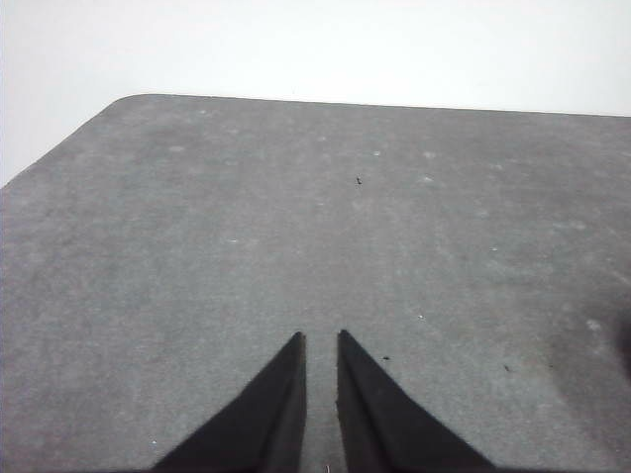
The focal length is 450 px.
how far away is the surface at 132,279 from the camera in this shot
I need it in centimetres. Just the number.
32

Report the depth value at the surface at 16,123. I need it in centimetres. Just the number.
71

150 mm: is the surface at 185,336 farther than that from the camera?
yes

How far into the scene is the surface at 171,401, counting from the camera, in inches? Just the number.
9

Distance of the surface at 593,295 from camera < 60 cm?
yes

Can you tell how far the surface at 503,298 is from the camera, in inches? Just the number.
13

